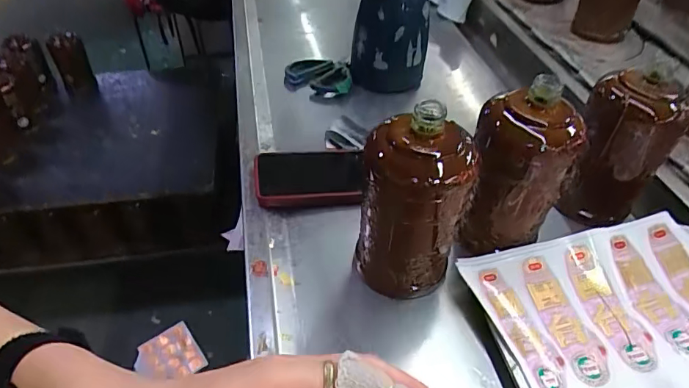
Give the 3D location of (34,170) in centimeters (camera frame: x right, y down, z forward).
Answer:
(-80.2, -6.0, 124.6)

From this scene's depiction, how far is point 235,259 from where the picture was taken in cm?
113.8

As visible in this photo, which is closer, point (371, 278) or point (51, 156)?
point (371, 278)

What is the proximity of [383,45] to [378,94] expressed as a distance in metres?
0.080

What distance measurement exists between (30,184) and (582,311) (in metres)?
1.254

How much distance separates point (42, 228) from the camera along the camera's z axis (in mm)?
1125

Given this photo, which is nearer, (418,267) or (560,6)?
(418,267)

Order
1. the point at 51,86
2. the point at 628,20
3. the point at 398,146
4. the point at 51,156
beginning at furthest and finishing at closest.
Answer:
the point at 51,86 → the point at 51,156 → the point at 628,20 → the point at 398,146

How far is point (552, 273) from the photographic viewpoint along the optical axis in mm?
461

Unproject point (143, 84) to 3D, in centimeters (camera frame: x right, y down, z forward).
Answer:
(-56.6, -30.9, 135.7)

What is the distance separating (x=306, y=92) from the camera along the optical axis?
74.1cm

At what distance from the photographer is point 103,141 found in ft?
4.219

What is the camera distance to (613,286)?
46.2 cm

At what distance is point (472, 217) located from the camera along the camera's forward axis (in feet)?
1.626

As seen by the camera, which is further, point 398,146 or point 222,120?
point 222,120

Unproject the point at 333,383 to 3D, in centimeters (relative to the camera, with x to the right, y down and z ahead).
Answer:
(-0.5, 8.9, 22.7)

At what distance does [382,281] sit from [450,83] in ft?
1.324

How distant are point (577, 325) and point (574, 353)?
0.096 feet

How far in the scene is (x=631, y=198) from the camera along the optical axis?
1.707 ft

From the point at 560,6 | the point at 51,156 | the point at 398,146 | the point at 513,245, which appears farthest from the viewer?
the point at 51,156

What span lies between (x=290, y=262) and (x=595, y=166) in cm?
33.8

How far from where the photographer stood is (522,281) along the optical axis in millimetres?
453

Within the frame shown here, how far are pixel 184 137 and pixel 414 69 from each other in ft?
2.336
